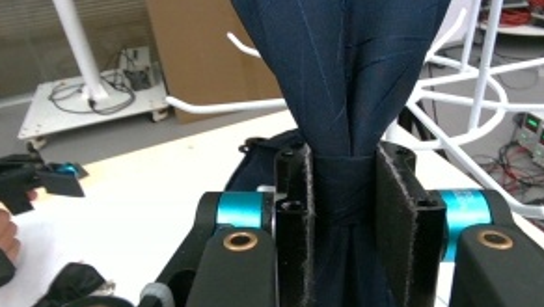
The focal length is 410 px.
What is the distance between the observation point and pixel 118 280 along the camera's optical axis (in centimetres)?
38.4

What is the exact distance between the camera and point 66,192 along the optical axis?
36.5cm

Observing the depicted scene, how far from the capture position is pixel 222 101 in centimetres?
209.6

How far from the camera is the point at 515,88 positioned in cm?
201.5

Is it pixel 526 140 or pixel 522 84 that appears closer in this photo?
pixel 526 140

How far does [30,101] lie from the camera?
244.7cm

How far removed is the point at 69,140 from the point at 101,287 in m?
1.859

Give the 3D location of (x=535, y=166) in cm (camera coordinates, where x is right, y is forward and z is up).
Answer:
(98.7, 144.3, -4.8)

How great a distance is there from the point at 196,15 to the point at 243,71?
34.5cm

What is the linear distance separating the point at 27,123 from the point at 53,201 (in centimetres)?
181.0

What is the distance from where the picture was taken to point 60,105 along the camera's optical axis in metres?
2.183

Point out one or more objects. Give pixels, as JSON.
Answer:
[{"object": "navy bow tie", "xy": [353, 79]}]

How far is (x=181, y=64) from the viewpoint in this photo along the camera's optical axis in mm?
1950

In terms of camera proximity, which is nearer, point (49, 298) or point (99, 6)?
point (49, 298)

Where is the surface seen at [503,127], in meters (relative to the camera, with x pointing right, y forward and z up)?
(1.041, 1.744, 0.118)

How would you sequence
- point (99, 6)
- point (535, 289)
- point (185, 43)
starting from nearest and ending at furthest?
point (535, 289)
point (185, 43)
point (99, 6)

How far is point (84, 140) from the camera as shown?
6.626 ft

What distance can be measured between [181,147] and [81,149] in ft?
5.056
